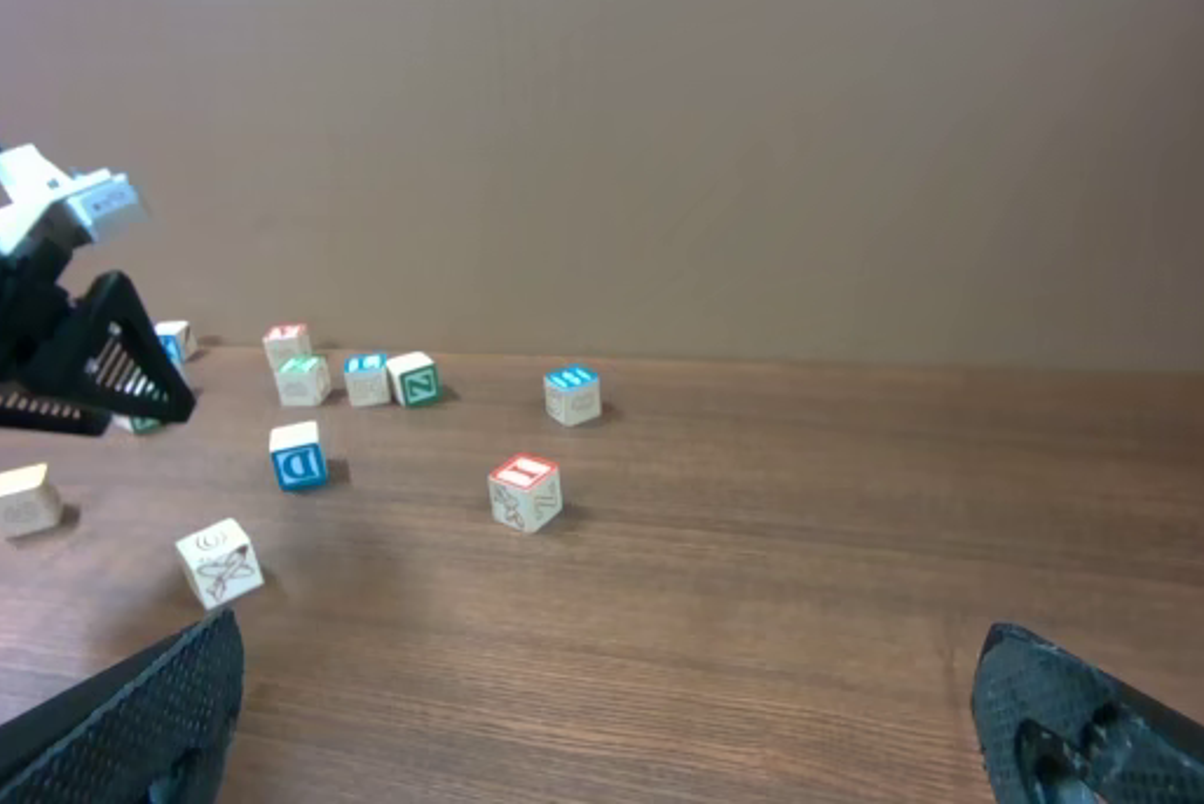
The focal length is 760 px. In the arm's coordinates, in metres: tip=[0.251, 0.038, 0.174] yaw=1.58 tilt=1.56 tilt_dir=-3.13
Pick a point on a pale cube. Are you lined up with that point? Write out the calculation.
Pale cube: at (223, 570)
Where the gripper would land if lowered straight down: below the picture
Error right in the picture ≈ -0.203 m
Error up in the picture ≈ 0.228 m
Picture right, in the arm's axes = (cos(yaw), sin(yaw)) = (cos(1.58), sin(1.58)) = (-0.009, 1.000)
Picture up, in the arm's axes = (-sin(yaw), cos(yaw)) = (-1.000, -0.009)
Move = error right × picture right + error up × picture up = -0.203 × (-0.009, 1.000) + 0.228 × (-1.000, -0.009) = (-0.226, -0.205) m
New position = tip + move = (0.251, 0.038) + (-0.226, -0.205) = (0.025, -0.167) m
Distance to move = √((-0.226)² + (-0.205)²) = 0.305 m
Lined up (within 0.02 m)? 0.305 ≥ 0.02, so no
